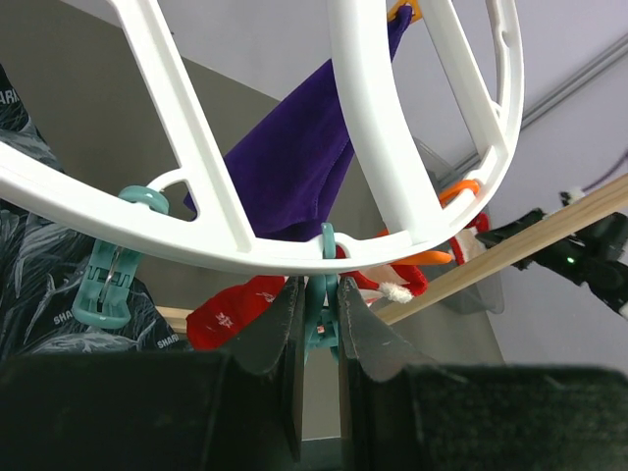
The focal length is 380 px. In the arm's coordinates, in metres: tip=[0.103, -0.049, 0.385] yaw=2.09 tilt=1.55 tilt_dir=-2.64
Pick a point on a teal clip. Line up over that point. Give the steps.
Teal clip: at (322, 295)
Spot straight below the gripper: (321, 285)
Offset right in the image ≈ -0.006 m
Offset up in the image ≈ -0.010 m
Image right, in the arm's axes = (cos(yaw), sin(yaw)) = (cos(2.09), sin(2.09)) = (-0.496, 0.868)
Image up, in the arm's axes = (-sin(yaw), cos(yaw)) = (-0.868, -0.496)
Move = offset right × image right + offset up × image up = -0.006 × (-0.496, 0.868) + (-0.010) × (-0.868, -0.496) = (0.012, 0.000) m
Target = tip + move = (0.103, -0.049) + (0.012, 0.000) = (0.115, -0.049) m
Distance to move = √(0.012² + 0.000²) = 0.012 m
Already lined up (within 0.02 m)? 0.012 < 0.02, so yes
